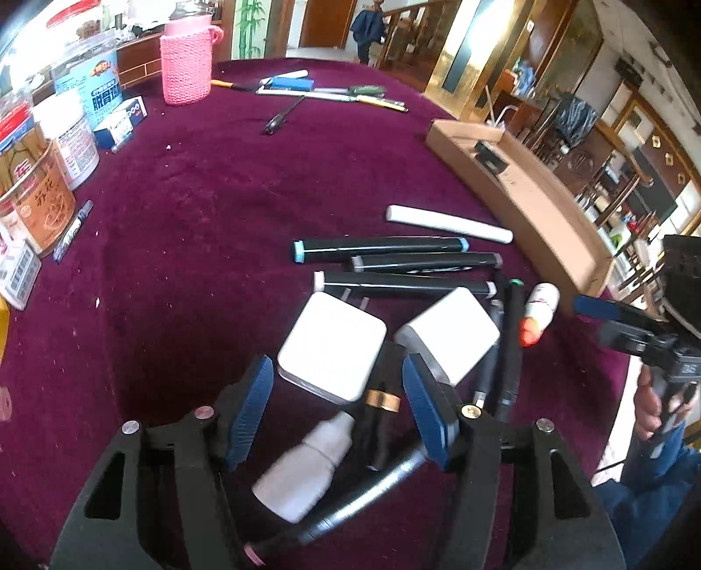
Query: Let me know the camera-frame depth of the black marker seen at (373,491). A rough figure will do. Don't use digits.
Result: Four inches
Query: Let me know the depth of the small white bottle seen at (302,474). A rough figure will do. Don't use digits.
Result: Four inches
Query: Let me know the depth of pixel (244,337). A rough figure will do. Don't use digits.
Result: Six inches
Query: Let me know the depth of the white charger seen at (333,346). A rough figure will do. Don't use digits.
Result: Five inches
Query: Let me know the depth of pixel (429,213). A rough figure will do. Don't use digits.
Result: Nine inches
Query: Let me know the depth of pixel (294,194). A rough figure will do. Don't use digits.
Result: Nine inches
